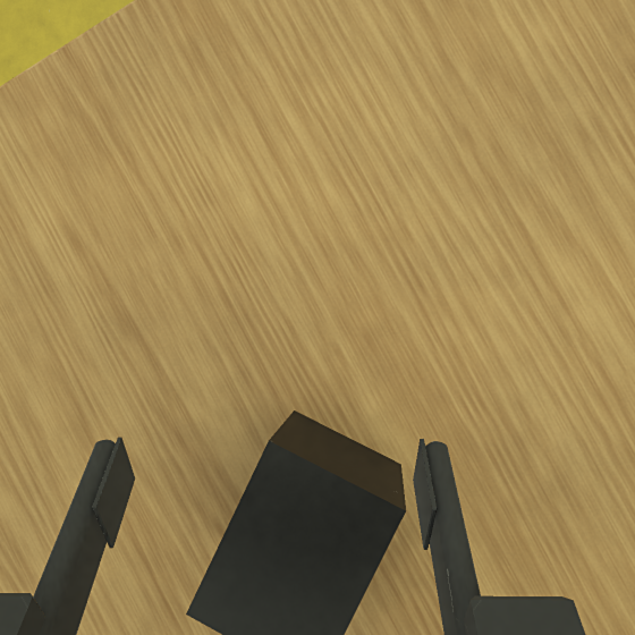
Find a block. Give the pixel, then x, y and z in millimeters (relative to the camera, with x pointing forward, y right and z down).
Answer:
(303, 536), at (134, -3, 53)

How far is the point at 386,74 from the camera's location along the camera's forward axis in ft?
0.55

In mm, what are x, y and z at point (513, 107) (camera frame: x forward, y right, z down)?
(163, 57, -62)

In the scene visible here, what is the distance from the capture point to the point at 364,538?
132 mm

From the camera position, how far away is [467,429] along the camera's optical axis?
0.547ft

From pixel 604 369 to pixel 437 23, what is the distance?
11.3 centimetres

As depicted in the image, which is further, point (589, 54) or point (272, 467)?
point (589, 54)

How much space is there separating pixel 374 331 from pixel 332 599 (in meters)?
0.07

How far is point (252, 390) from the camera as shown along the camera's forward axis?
0.17 meters

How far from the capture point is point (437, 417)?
0.17 metres

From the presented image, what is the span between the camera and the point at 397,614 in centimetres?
17.1

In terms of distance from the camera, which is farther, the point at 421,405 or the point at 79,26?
the point at 79,26

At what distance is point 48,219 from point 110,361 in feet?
0.17

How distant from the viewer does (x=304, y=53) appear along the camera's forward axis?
170 mm

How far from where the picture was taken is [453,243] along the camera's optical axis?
0.17m

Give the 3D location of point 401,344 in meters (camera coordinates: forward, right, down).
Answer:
(0.168, 0.026, 0.008)

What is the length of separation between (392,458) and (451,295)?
0.05m
